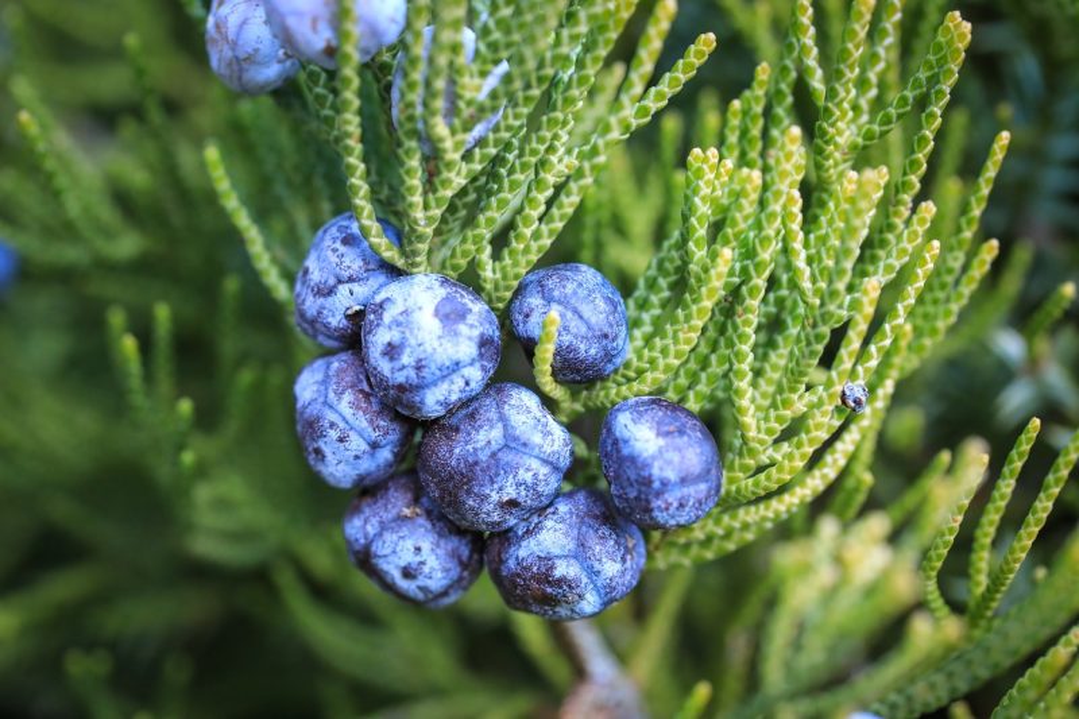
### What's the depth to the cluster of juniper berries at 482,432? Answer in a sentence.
It's about 7.6 cm away.

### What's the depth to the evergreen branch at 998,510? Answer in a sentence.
It's about 8.2 cm away.

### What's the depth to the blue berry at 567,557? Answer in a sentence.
It's about 7.7 cm away.

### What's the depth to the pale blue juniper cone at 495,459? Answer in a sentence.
It's about 7.5 cm away.

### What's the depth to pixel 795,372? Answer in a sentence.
It's about 8.0 cm away.

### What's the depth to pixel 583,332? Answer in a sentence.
It's about 7.7 cm away.

